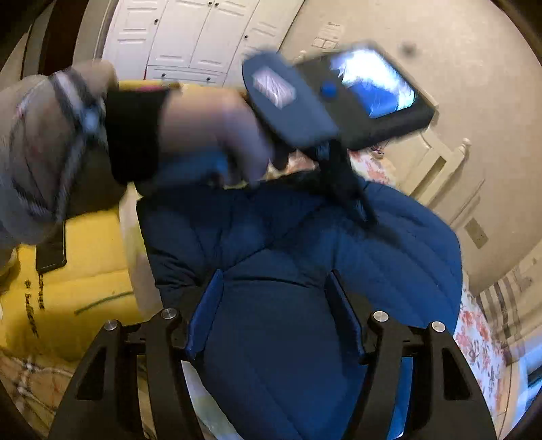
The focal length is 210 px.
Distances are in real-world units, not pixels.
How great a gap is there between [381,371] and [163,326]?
74mm

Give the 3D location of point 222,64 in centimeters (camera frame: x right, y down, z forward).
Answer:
(-47.5, -149.0, 150.4)

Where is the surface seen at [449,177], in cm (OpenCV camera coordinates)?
(96.7, -25.6, 82.5)

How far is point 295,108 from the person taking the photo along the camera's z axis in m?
0.088

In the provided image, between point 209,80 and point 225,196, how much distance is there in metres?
2.024

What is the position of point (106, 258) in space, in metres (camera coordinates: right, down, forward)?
(-0.303, 0.063, 0.291)

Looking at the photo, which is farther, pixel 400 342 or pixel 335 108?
pixel 335 108

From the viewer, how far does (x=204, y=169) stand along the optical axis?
0.418 ft

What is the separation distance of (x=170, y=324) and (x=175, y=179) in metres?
0.096

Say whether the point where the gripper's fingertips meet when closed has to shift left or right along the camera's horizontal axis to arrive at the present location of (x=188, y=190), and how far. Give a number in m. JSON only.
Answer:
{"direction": "left", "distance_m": 0.065}

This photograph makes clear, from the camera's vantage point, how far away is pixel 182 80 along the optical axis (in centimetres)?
143.4

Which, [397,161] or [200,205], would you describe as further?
[397,161]

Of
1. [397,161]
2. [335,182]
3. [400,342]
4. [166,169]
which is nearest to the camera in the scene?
[400,342]

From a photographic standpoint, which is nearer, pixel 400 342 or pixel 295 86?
pixel 400 342

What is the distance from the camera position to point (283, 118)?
3.52 inches

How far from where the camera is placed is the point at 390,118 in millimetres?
96

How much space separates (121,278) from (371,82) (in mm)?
420

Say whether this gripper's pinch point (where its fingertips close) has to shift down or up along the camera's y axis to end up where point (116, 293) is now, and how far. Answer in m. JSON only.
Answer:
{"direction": "down", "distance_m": 0.081}

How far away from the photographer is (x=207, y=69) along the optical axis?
147.0cm

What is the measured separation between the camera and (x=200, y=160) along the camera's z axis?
11.9 centimetres

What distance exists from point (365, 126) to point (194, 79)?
2035 millimetres

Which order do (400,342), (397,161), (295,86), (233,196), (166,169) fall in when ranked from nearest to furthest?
(400,342) < (295,86) < (166,169) < (233,196) < (397,161)

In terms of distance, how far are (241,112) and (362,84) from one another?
8.0 centimetres

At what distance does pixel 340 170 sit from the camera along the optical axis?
127mm

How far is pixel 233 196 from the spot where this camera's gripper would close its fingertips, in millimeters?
76

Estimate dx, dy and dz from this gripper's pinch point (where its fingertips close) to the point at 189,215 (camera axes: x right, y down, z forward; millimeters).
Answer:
(-61, -43, 13)

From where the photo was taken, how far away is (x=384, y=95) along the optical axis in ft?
0.324
